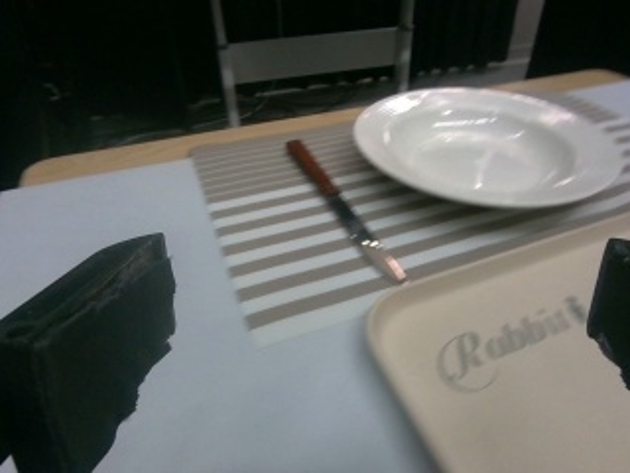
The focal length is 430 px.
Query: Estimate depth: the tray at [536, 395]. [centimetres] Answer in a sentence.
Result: From where the picture was taken, the tray at [536, 395] is about 19.8 centimetres away.
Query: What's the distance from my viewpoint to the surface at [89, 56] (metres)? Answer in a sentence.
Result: From the lens, the surface at [89, 56] is about 1.635 metres away.
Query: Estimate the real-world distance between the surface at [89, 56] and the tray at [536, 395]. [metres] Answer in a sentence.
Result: Going straight from the surface at [89, 56] to the tray at [536, 395] covers 1.873 metres.
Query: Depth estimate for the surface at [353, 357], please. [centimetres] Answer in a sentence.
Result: From the viewpoint of this photo, the surface at [353, 357] is 22.4 centimetres away.
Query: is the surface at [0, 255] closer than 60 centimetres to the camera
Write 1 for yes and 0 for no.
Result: 1
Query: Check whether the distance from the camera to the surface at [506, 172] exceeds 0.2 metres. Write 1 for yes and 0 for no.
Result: 1
